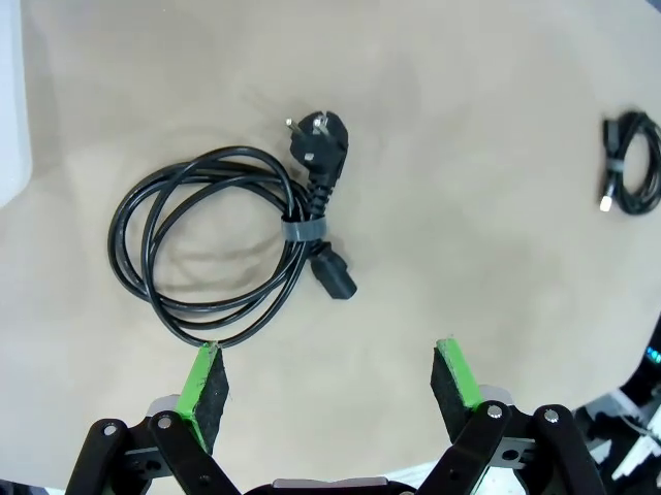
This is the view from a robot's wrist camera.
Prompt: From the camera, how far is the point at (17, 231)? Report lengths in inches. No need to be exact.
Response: about 8 in

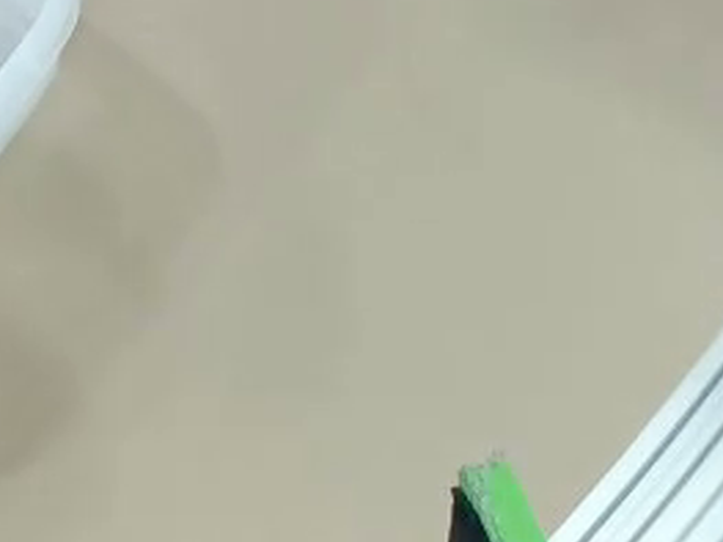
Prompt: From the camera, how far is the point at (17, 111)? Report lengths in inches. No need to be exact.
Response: about 18 in

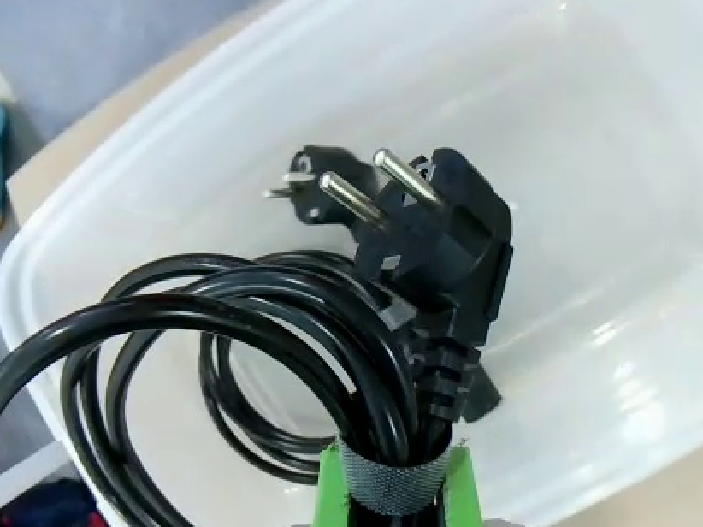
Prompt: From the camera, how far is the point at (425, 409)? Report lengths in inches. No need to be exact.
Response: about 5 in

